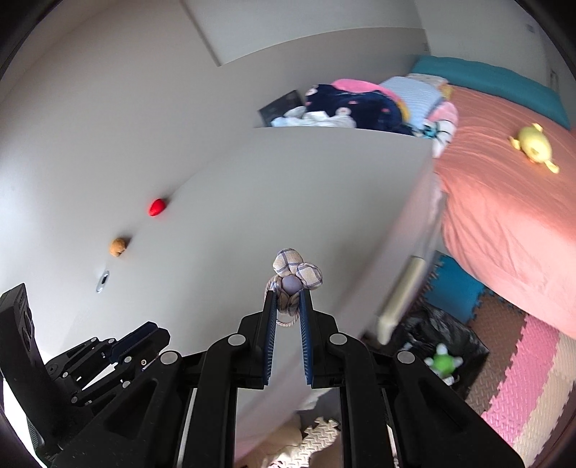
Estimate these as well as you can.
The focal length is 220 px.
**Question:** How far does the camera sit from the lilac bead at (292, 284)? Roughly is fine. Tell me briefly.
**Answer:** The depth is 5 inches.

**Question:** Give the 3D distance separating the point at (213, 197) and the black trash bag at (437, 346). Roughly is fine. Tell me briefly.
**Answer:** roughly 33 inches

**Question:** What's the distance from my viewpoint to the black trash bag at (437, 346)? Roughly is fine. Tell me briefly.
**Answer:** 23 inches.

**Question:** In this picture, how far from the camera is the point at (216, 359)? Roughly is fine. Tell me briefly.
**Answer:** About 3 inches from the camera.

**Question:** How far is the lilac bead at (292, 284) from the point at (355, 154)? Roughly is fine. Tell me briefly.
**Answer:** 10 inches

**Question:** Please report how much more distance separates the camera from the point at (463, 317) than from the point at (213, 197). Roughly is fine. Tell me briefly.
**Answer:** 11 inches behind.

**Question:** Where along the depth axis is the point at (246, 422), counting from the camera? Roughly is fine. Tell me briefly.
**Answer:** About 6 inches.

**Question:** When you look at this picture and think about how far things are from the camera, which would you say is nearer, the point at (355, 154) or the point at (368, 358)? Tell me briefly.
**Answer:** The point at (368, 358).

